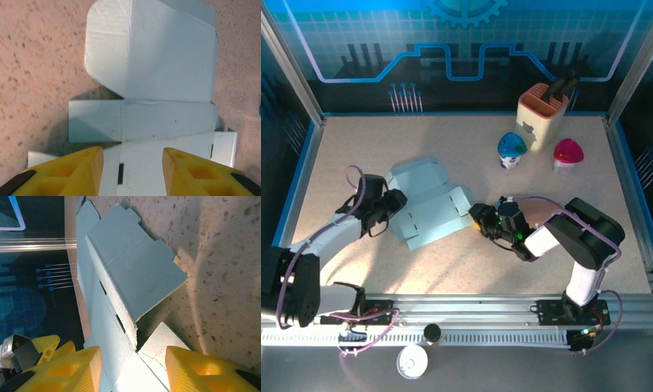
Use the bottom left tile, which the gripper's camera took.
Please identify which of pixel (x=163, y=369) and pixel (x=171, y=217) is nearest the camera.
1: pixel (x=171, y=217)
2: pixel (x=163, y=369)
Answer:
1
Find the depth of the box at (x=130, y=265).
1: 0.109 metres
2: 0.200 metres
Answer:
1
Pixel (x=201, y=207) and pixel (x=140, y=337): which of them is farther from the lens?
1: pixel (x=140, y=337)
2: pixel (x=201, y=207)
Answer:
1
What's the camera depth reading for pixel (x=93, y=223)?
1: 0.466 metres
2: 0.221 metres
Answer:
2
How far into the scene is pixel (x=58, y=215), counting from the camera?
1: 0.296 metres
2: 0.602 metres
Answer:
2
Camera distance of pixel (x=54, y=287)?
1: 0.693 metres
2: 1.032 metres
3: 0.466 metres
Answer:
1
